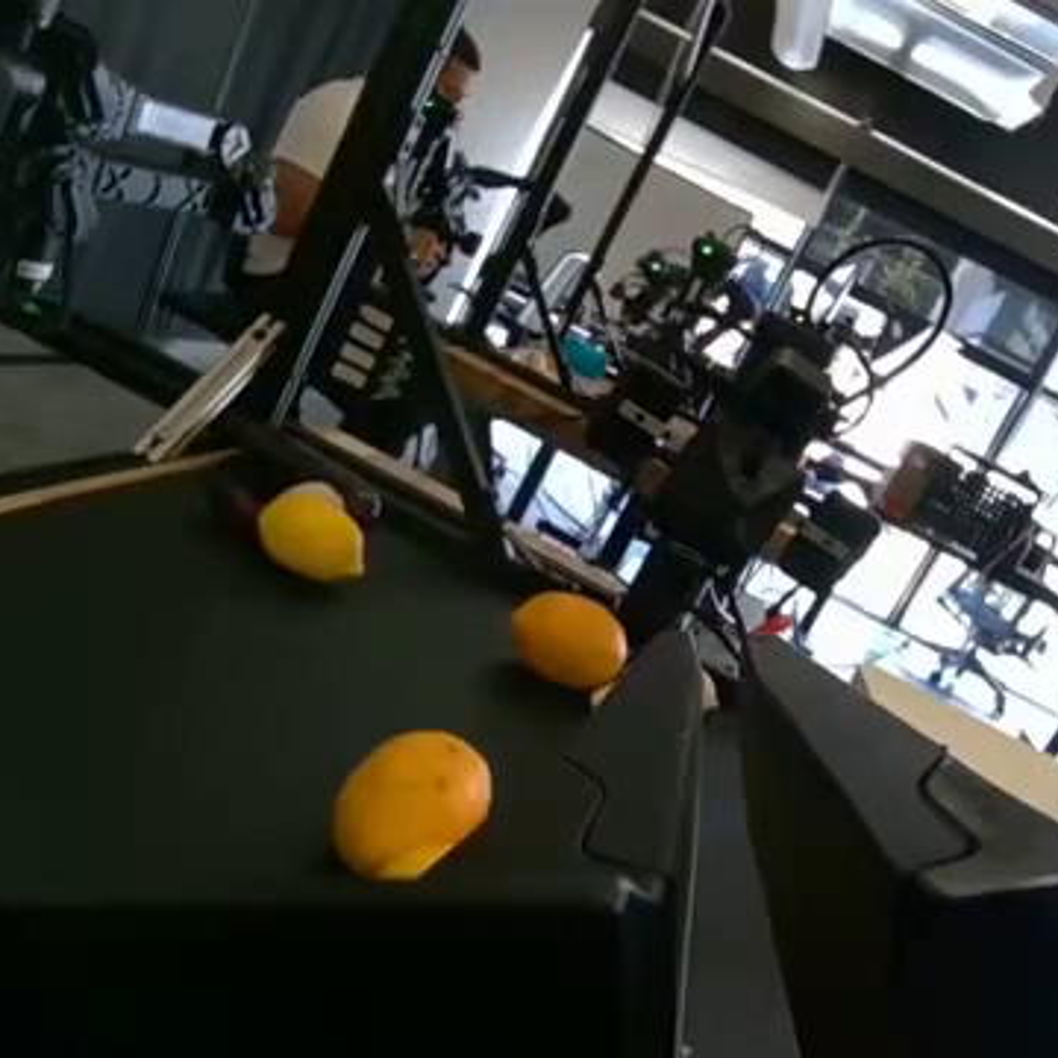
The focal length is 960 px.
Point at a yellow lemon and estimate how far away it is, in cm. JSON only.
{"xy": [412, 794], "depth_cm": 36.4}
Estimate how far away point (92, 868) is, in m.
0.321
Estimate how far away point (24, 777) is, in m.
0.343
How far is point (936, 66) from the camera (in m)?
3.126
